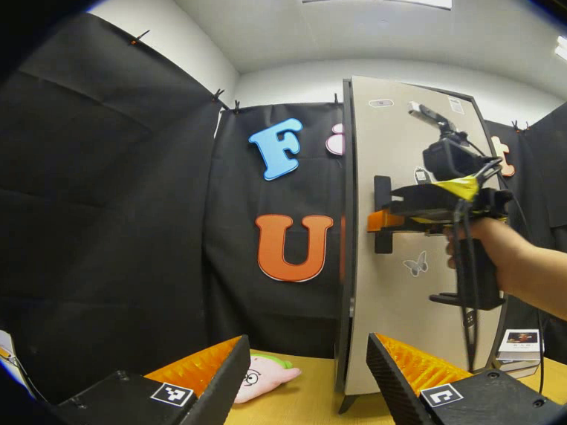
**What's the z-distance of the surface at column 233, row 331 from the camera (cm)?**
It's about 88.6 centimetres away.

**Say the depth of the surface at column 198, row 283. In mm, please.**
About 880 millimetres.

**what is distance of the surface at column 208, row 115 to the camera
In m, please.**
About 1.015 metres.

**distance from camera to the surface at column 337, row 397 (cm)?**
I'd say 43.9 centimetres.

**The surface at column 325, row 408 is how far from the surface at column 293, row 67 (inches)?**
That's roughly 93.9 inches.

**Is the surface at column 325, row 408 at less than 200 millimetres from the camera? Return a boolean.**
false

